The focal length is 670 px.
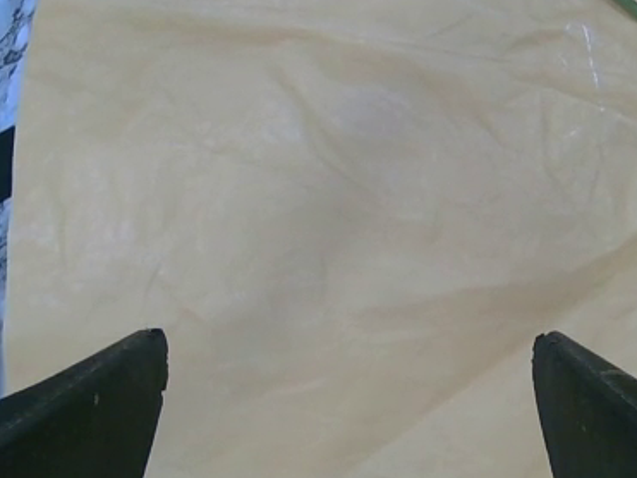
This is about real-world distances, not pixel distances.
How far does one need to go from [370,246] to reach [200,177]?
0.080 metres

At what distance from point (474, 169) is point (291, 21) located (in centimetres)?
10.1

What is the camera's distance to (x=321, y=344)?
12.08 inches

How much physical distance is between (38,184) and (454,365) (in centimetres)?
19.9

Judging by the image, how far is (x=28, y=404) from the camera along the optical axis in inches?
4.05

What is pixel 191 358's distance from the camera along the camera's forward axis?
0.309 meters

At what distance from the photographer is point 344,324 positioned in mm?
305

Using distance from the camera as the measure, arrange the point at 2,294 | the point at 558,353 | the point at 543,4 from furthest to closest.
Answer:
the point at 2,294 → the point at 543,4 → the point at 558,353

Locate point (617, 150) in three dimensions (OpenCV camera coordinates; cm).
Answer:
(13.4, -4.0, 29.1)

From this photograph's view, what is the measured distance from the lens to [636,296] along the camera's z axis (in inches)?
11.83

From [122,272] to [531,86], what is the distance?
0.646 ft

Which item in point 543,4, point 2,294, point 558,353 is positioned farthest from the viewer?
point 2,294

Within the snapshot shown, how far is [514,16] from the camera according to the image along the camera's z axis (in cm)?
28.4

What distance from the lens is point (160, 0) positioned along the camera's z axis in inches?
11.32

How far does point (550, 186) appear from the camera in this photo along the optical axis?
294mm

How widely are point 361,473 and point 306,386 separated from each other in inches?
2.01

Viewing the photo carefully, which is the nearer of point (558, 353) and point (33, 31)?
point (558, 353)

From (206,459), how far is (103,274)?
9.8cm

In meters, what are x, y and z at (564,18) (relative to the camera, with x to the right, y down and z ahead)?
(0.106, -0.095, 0.284)

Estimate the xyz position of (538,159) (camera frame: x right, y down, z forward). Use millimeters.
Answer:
(98, -35, 293)

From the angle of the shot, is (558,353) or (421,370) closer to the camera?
(558,353)

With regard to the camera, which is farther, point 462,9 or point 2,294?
point 2,294

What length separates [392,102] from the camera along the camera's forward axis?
0.291 meters
